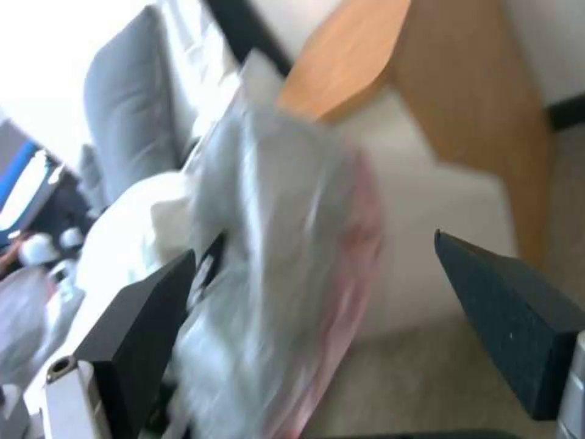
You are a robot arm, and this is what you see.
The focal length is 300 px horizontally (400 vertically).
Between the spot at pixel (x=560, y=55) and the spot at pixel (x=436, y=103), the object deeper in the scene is the spot at pixel (x=560, y=55).
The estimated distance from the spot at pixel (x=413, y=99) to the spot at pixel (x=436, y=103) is 4.9 cm.
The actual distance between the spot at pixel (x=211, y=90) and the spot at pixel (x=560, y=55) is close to 73.9 cm.
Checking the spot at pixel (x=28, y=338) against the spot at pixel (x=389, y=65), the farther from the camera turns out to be the spot at pixel (x=28, y=338).
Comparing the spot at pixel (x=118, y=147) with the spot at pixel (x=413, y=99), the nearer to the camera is the spot at pixel (x=413, y=99).
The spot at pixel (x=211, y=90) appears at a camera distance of 75.6 cm.
